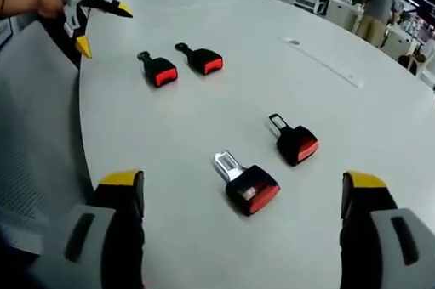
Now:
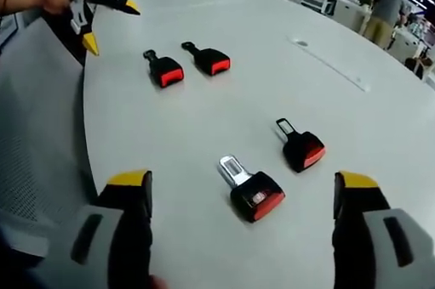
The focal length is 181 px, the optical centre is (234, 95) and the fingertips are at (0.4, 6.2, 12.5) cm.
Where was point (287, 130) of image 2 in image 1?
[280, 125]
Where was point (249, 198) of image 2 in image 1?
[244, 191]
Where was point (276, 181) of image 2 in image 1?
[270, 174]
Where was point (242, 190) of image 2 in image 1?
[236, 185]
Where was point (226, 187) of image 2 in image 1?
[221, 182]
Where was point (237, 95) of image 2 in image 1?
[231, 93]
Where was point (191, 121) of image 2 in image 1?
[185, 119]
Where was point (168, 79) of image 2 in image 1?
[163, 79]
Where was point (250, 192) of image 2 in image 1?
[245, 186]
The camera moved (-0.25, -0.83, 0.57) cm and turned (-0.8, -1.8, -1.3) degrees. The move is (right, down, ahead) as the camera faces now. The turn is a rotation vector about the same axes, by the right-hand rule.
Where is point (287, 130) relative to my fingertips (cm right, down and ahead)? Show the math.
In image 1: (280, 125)
Lens distortion: small
Without the rotation = (280, 125) rotated by (0.8, 1.8, 1.3) degrees = (285, 124)
Parallax in y = 124 − 130 = -6 px, too small to triangulate
Estimated depth ≈ 26.3 cm
Right of the camera ≈ 8.1 cm
Down from the camera ≈ 5.4 cm
From the fingertips = (right, down, depth) − fingertips = (8.1, 5.4, 26.3) − (0.4, 6.2, 12.5) = (7.7, -0.8, 13.8) cm
Between the fingers? no
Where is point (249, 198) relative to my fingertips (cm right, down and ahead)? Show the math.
In image 1: (244, 191)
Lens distortion: too large to triangulate
Estimated depth ≈ 17.2 cm
Right of the camera ≈ 1.7 cm
Down from the camera ≈ 11.2 cm
From the fingertips = (right, down, depth) − fingertips = (1.7, 11.2, 17.2) − (0.4, 6.2, 12.5) = (1.3, 5.0, 4.7) cm
Between the fingers? no
